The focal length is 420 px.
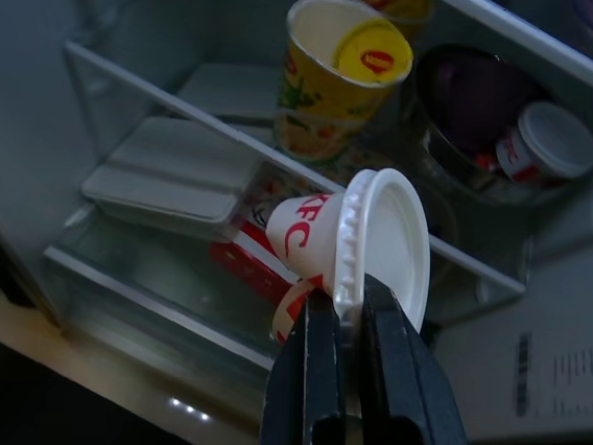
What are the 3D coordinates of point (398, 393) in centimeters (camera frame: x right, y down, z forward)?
(1.7, 2.8, 6.8)

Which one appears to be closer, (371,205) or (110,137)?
(371,205)

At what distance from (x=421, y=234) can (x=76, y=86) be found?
41.0 cm

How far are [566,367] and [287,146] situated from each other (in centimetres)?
29.6

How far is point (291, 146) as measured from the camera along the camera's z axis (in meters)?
0.417

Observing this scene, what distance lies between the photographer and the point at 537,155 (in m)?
0.304

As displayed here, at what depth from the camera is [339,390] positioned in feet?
0.225

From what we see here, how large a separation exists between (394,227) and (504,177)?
0.751 ft

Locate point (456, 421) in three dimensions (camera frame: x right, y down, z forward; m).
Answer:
(0.025, 0.031, 0.065)

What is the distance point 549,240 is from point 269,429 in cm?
31.6

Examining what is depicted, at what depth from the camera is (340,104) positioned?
11.87 inches

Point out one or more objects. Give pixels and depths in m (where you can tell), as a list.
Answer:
- small white KFC cup (352, 238): 0.094 m
- dark bowl (463, 102)
- yellow cup (333, 74)

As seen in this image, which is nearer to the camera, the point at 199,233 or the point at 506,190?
the point at 506,190

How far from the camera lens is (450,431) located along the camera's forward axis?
64mm

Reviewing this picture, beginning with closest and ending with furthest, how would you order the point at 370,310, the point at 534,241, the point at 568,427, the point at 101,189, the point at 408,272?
the point at 370,310 < the point at 408,272 < the point at 568,427 < the point at 534,241 < the point at 101,189

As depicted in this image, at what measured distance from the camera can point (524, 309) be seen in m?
0.301

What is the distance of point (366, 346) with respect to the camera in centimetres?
8.2

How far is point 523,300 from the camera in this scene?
0.307 meters
